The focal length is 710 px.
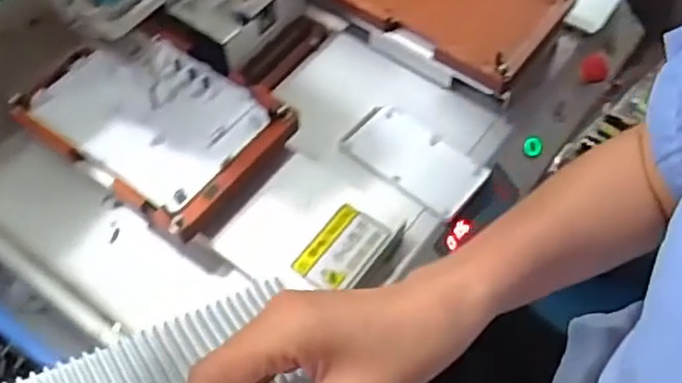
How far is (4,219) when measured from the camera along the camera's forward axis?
25.61 inches

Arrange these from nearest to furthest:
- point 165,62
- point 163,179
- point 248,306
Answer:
1. point 248,306
2. point 163,179
3. point 165,62

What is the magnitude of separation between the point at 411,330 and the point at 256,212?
0.331 m

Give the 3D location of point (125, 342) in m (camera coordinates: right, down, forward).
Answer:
(-0.112, 0.079, 0.369)

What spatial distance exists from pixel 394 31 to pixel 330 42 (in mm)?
81

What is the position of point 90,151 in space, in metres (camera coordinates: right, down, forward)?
(-0.216, -0.035, 0.613)

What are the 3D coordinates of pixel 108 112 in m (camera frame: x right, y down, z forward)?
(-0.209, -0.070, 0.636)

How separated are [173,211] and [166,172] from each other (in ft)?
0.123

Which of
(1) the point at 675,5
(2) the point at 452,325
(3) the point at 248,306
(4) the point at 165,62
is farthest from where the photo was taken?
(1) the point at 675,5

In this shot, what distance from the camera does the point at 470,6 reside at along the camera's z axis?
2.353 ft

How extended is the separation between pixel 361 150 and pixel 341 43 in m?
0.139

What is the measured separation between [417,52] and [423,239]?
0.644 feet

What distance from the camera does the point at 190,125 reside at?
2.064 ft

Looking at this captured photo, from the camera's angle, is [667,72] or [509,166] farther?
[509,166]

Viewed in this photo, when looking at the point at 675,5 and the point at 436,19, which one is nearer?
the point at 436,19

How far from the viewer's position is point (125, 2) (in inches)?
20.33

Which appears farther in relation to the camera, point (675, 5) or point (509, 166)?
point (675, 5)

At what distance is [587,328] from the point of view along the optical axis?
60.4cm

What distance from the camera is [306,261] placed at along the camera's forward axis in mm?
600

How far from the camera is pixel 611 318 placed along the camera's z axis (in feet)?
1.953

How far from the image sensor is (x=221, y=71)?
2.191 feet

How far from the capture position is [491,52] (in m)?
0.695

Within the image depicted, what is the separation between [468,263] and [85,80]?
43.8 centimetres
